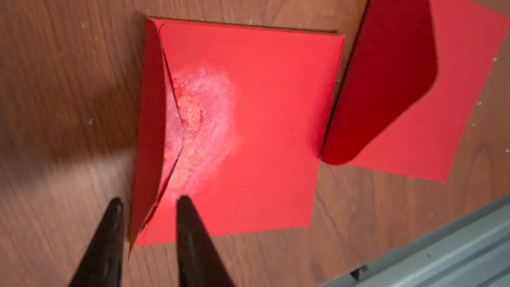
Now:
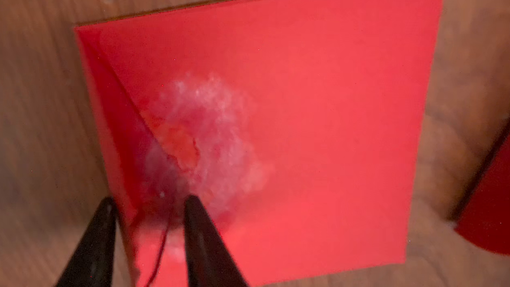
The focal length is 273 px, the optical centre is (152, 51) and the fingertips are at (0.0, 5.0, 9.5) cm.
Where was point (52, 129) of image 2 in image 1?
[45, 91]
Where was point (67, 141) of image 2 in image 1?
[57, 101]
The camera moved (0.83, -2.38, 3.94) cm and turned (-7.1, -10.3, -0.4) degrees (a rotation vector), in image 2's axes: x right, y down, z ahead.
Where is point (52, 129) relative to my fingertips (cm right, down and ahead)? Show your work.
Same point in image 1: (45, 91)
Lens distortion: small
Without the rotation = (45, 91) rotated by (7.1, 10.3, 0.4) degrees = (99, 55)
Disparity in y = 55 - 129 = -74 px
Pixels from centre = 55 - 51 = 4 px
Depth = (focal length * move down - pixels from centre * move ahead) / disparity = (273 * (-2.38) - 4 * 3.94) / (-74) = (-649.74 - 15.76) / (-74) = -665.5 / (-74) = 9.0 cm
Right of the camera ~ -3.3 cm
Down from the camera ~ 2.4 cm
From the fingertips = (right, down, depth) - fingertips = (-3.3, 2.4, 9.0) - (0.0, 5.0, 9.5) = (-3.3, -2.6, -0.5) cm
Between the fingers? no
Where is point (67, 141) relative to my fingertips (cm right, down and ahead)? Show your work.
Same point in image 1: (57, 101)
Lens distortion: small
Without the rotation = (57, 101) rotated by (7.1, 10.3, 0.4) degrees = (110, 65)
Disparity in y = 65 - 141 = -76 px
Pixels from centre = 65 - 51 = 14 px
Depth = (focal length * move down - pixels from centre * move ahead) / disparity = (273 * (-2.38) - 14 * 3.94) / (-76) = (-649.74 - 55.16) / (-76) = -704.9 / (-76) = 9.3 cm
Right of the camera ~ -2.9 cm
Down from the camera ~ 2.9 cm
From the fingertips = (right, down, depth) - fingertips = (-2.9, 2.9, 9.3) - (0.0, 5.0, 9.5) = (-2.9, -2.1, -0.2) cm
Between the fingers? no
